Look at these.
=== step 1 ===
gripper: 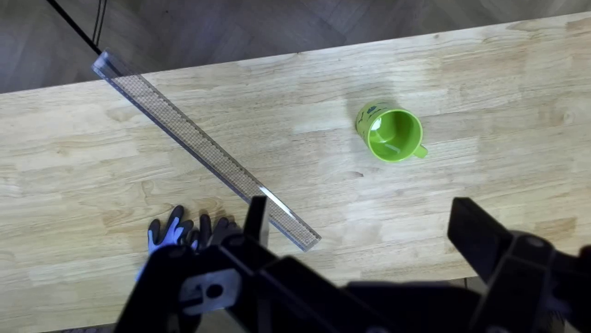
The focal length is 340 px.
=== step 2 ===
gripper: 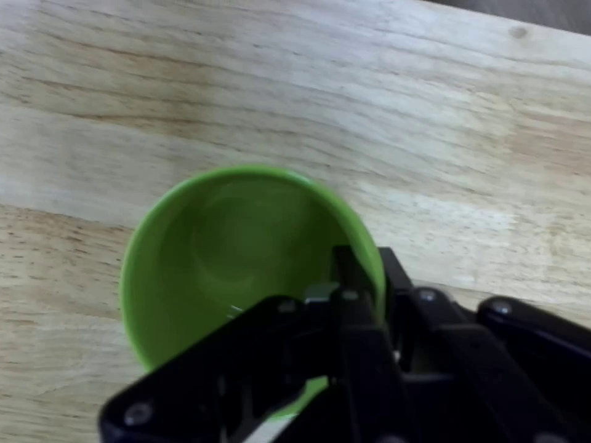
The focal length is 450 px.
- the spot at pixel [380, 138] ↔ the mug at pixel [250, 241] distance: 8.5 centimetres.
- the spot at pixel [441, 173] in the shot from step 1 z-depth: 65.3 centimetres.
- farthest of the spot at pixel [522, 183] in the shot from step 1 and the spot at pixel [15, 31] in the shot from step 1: The spot at pixel [15, 31] in the shot from step 1.
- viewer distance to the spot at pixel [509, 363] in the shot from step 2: 9.4 centimetres.
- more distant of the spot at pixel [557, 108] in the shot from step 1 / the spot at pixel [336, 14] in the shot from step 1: The spot at pixel [336, 14] in the shot from step 1.
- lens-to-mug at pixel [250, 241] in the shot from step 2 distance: 21.8 centimetres.
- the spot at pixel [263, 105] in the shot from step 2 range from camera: 22.8 centimetres.
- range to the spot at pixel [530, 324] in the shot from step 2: 11.4 centimetres.
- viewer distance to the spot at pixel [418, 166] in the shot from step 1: 64.5 centimetres.
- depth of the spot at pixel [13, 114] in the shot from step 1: 58.6 centimetres.
